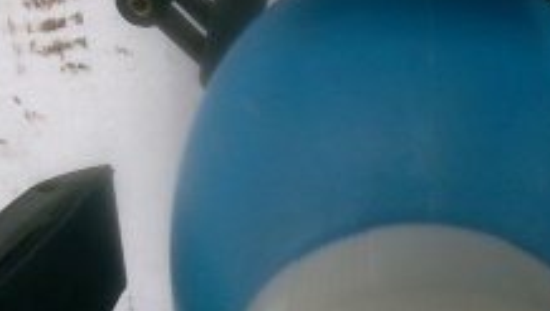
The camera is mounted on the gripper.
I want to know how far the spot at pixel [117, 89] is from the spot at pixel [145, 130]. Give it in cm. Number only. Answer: 2.4
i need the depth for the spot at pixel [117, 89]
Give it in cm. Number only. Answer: 27.6
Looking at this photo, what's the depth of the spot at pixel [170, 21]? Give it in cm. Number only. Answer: 12.0
